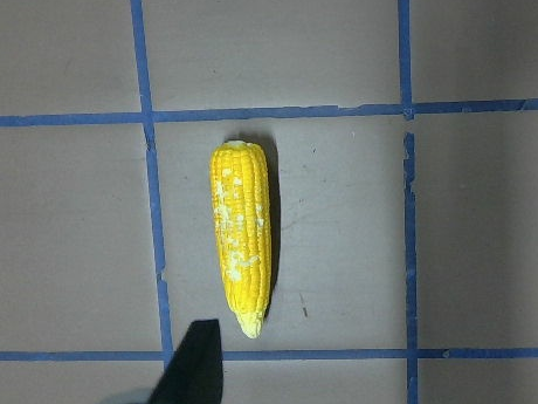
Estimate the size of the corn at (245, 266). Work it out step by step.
Physical size: about 18.4 cm
Endpoints: (236, 140), (251, 338)
Size in the image = sqrt((251 - 236)^2 + (338 - 140)^2) = 199 px
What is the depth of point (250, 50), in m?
0.481
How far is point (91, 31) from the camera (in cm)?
48.4
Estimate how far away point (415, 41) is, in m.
0.474
